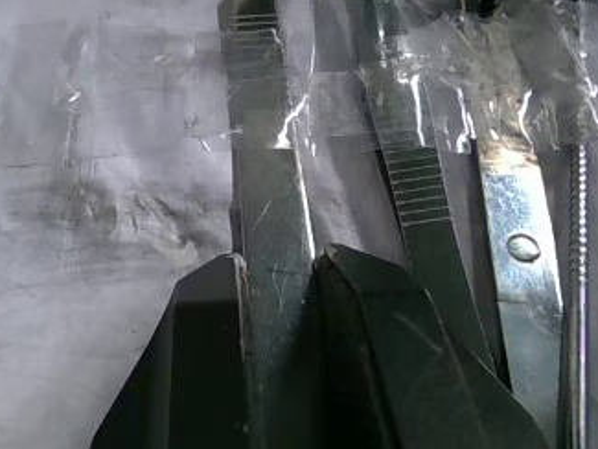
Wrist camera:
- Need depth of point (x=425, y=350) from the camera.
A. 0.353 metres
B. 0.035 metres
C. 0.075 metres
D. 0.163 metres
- C
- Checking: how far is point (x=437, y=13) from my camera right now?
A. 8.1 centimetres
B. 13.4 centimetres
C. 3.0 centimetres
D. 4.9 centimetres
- B
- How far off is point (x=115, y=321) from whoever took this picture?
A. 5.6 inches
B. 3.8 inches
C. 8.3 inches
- B
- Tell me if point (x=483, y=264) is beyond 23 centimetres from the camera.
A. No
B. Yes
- A
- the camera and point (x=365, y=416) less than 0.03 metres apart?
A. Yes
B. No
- B
